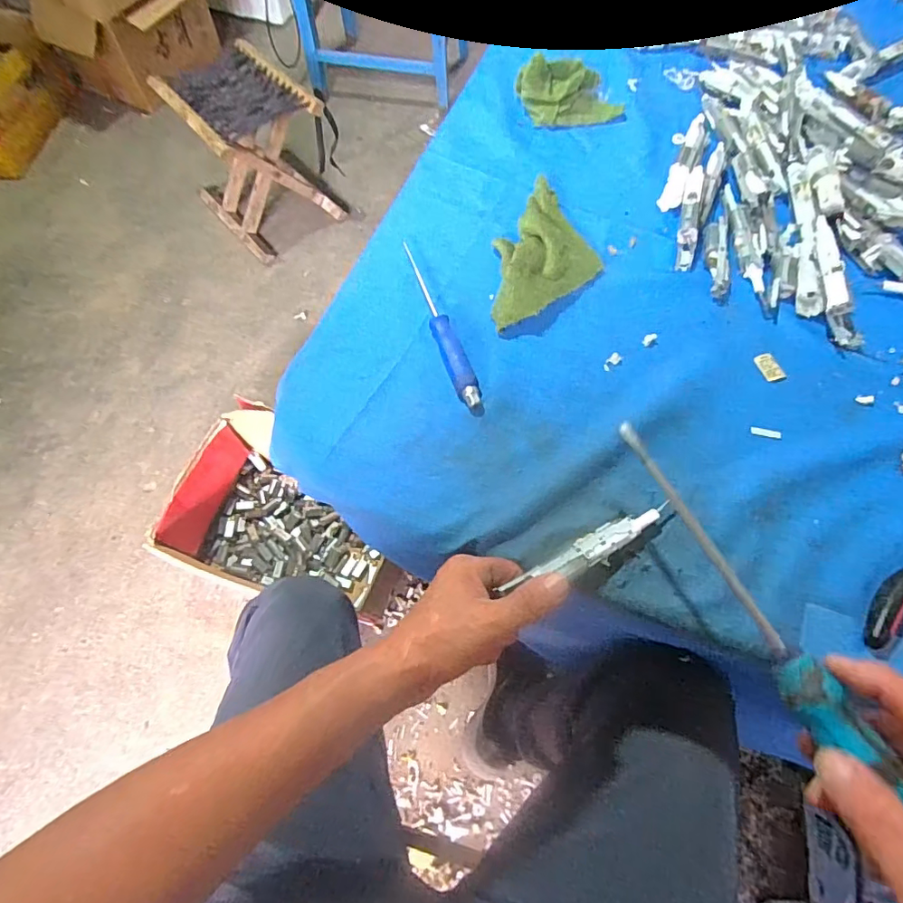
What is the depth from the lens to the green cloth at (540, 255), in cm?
47.9
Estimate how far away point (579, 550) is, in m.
0.35
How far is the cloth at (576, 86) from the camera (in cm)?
57.6
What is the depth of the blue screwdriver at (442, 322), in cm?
45.2
